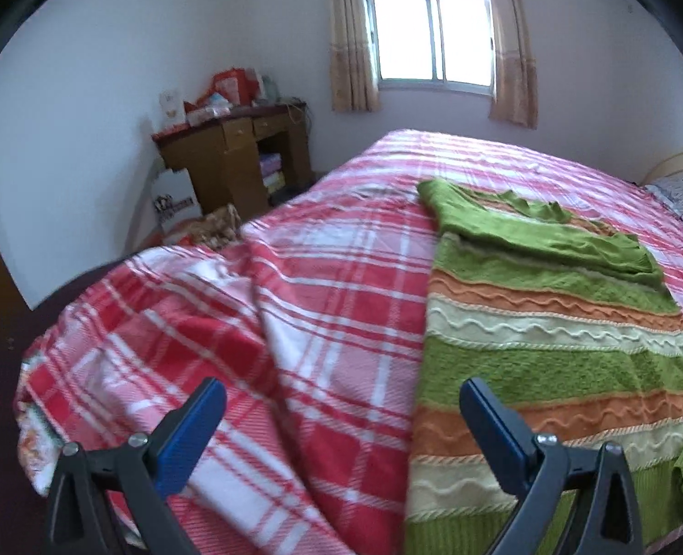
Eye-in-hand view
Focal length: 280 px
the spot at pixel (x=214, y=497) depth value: 104 mm.
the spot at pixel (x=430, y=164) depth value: 628 mm.
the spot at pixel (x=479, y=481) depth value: 121 mm.
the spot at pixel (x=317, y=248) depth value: 312 mm.
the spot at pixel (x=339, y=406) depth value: 167 mm.
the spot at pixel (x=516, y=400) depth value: 155 mm.
